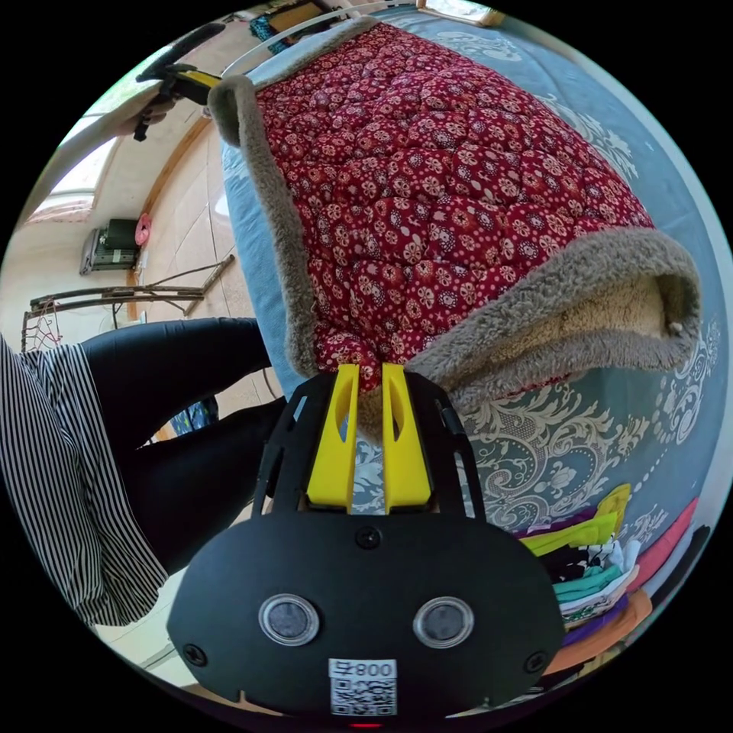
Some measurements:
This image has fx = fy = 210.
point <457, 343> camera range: 0.139 metres
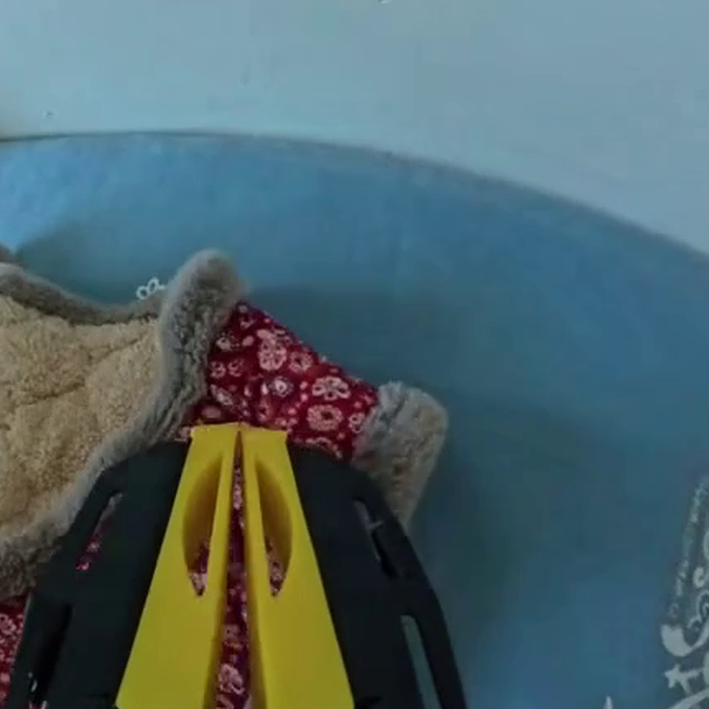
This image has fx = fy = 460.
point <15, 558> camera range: 0.169 metres
